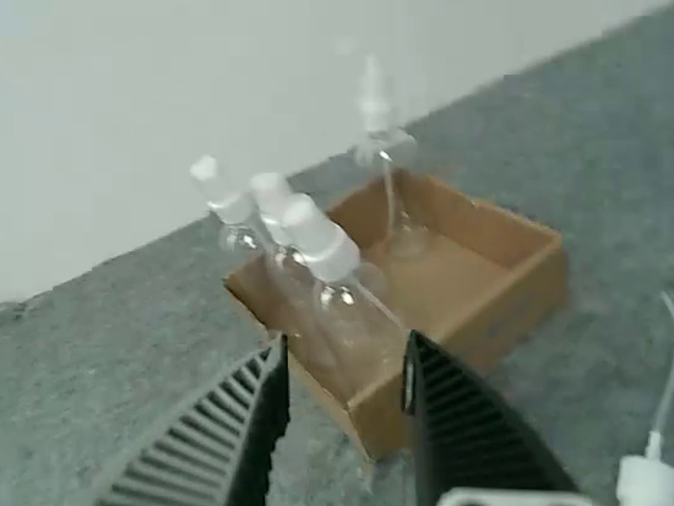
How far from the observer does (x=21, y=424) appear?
1.453 feet

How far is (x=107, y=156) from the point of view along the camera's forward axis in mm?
549

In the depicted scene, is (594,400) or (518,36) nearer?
(594,400)

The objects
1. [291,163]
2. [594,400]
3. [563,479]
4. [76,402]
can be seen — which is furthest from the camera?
[291,163]

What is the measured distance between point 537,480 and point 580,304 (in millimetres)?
320

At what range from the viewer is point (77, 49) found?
19.44 inches

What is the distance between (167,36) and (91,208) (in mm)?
194

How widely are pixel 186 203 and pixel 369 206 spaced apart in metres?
0.23

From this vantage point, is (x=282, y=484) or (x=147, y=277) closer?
(x=282, y=484)

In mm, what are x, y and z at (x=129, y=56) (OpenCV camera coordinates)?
(-187, -177, 505)

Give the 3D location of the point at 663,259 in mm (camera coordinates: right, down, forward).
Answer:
(226, 4, 381)

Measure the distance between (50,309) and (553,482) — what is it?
573 millimetres

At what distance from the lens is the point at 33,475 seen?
0.40 meters

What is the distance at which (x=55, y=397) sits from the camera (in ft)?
1.49

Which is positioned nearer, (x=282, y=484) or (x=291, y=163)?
(x=282, y=484)

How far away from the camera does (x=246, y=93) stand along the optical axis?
0.56m

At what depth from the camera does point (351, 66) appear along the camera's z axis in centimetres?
58.0

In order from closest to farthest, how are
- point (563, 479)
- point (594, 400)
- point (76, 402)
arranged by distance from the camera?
point (563, 479), point (594, 400), point (76, 402)

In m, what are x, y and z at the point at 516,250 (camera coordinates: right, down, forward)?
(0.128, -0.002, 0.392)

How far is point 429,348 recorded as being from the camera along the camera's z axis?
0.12 metres

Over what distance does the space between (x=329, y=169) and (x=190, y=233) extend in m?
0.17

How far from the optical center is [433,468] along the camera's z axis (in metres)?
0.09

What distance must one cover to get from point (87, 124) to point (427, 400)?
51.6cm
